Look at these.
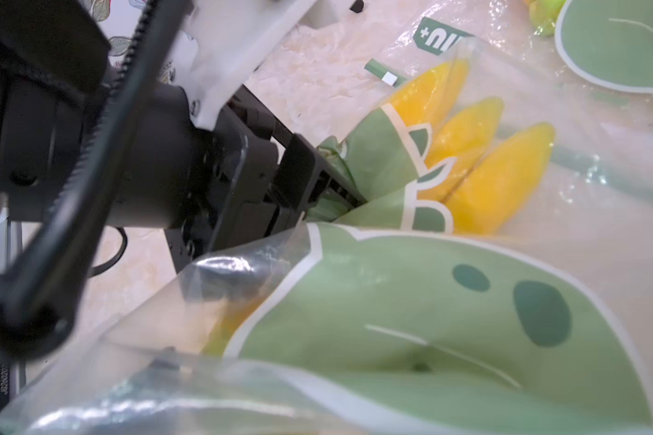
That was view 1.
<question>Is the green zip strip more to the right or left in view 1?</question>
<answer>right</answer>
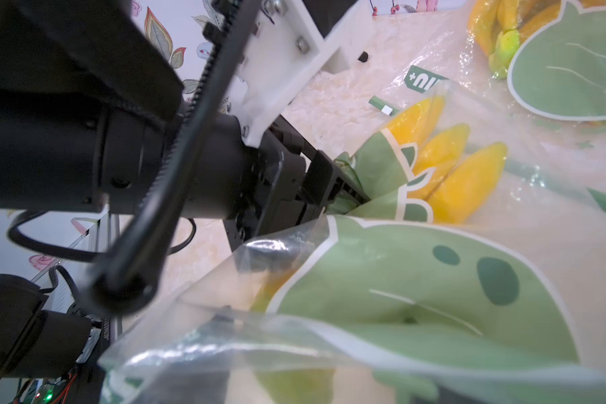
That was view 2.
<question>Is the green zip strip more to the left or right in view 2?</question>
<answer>right</answer>
